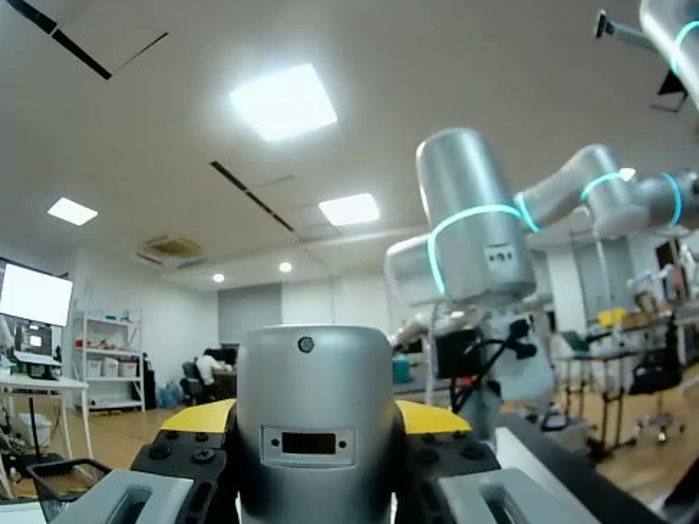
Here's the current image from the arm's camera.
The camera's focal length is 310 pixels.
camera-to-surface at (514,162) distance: 9.0 feet
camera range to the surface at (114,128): 5.6 feet
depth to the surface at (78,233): 9.9 feet
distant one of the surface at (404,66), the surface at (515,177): the surface at (515,177)
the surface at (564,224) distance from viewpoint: 12.8 feet
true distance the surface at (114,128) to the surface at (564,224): 18.7 feet
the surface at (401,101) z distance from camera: 6.7 feet
